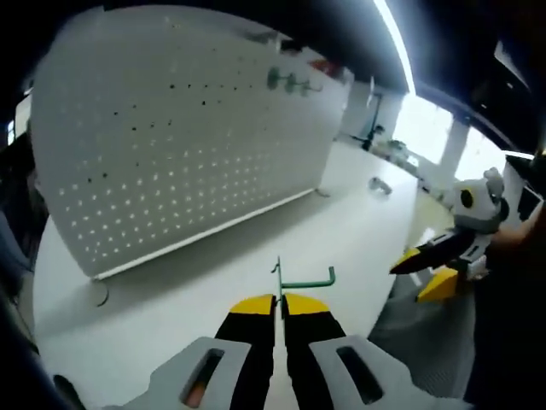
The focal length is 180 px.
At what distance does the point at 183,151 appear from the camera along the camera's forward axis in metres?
0.237

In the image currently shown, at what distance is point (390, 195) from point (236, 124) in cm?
82.2

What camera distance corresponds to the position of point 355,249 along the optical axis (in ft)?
1.334

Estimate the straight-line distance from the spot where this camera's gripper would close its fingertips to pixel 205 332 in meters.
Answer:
0.175

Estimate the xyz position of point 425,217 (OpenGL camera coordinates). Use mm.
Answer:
(2760, -152, -2505)

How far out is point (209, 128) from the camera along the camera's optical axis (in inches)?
9.75

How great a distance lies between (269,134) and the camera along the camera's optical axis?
34.5 cm

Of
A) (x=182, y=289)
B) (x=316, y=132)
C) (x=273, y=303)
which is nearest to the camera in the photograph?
(x=273, y=303)

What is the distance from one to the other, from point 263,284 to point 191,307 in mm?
129

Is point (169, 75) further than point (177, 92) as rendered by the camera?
No

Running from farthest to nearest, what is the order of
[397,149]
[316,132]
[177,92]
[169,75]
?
[397,149]
[316,132]
[177,92]
[169,75]

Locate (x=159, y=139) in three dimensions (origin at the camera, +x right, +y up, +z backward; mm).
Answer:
(-158, 95, -198)

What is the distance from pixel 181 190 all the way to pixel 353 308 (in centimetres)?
36.2

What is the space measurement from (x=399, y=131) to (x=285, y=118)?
17.258 feet

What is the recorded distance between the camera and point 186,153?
242 mm

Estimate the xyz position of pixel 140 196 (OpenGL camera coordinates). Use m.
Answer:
(-0.201, 0.019, -0.215)

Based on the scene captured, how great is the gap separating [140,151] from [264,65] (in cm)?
24.1

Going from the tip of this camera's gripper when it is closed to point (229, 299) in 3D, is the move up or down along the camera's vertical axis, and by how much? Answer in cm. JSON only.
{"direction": "down", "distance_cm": 9.2}

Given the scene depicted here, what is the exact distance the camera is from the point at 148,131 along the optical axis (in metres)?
0.180

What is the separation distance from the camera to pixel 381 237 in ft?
1.532

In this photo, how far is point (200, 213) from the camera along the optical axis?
12.73 inches

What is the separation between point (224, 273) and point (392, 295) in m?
0.352

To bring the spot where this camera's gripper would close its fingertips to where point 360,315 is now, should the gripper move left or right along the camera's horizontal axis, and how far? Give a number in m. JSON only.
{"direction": "right", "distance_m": 0.154}

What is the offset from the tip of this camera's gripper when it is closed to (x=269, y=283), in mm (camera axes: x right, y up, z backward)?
(-9, -78, -173)

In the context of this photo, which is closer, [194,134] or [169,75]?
[169,75]

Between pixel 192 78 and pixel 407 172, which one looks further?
pixel 407 172

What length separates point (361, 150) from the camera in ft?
5.572
